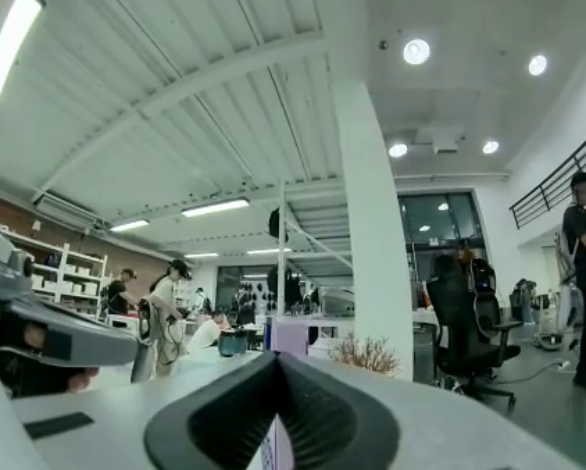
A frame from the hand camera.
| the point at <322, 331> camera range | 3022 millimeters |
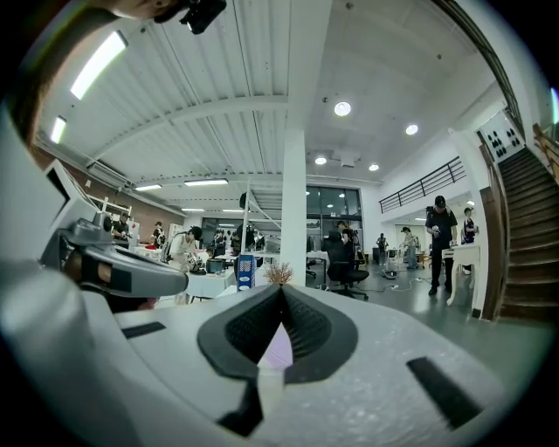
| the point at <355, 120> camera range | 4113 millimeters |
